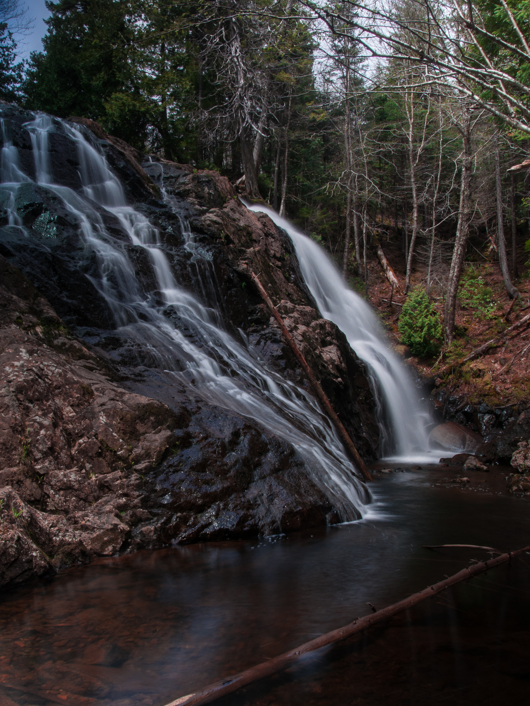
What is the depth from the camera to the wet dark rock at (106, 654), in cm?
295.1
